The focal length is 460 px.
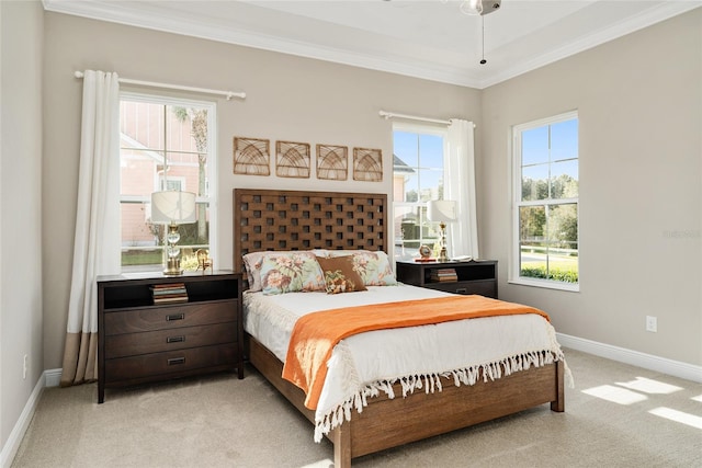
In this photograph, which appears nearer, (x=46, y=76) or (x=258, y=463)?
(x=258, y=463)

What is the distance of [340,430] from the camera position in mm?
2104

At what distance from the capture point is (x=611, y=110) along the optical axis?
395cm

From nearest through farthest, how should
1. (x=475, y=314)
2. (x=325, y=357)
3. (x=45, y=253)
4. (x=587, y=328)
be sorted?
(x=325, y=357), (x=475, y=314), (x=45, y=253), (x=587, y=328)

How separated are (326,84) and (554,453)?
353 centimetres

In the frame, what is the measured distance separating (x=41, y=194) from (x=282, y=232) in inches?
72.3

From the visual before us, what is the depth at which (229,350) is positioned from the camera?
11.4 feet

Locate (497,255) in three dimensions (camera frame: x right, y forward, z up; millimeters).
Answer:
(1624, 5121, -243)

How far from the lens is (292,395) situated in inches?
106

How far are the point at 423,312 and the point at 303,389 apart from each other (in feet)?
2.58

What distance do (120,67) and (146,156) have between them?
0.71 meters

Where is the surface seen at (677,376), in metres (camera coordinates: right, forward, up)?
(2.45, 3.46, -1.07)

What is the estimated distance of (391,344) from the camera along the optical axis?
228cm

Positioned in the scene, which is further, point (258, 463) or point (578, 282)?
point (578, 282)

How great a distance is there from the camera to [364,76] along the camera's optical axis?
4.63 metres

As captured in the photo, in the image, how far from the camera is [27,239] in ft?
9.18

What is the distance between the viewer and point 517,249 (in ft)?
16.3

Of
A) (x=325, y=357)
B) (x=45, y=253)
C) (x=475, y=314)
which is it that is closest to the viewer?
(x=325, y=357)

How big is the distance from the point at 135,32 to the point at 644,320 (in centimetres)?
469

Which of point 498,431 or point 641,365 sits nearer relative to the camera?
point 498,431

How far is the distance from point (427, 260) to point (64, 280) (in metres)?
3.09

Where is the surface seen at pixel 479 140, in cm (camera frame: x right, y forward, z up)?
(149, 533, 108)

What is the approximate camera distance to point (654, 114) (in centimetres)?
364
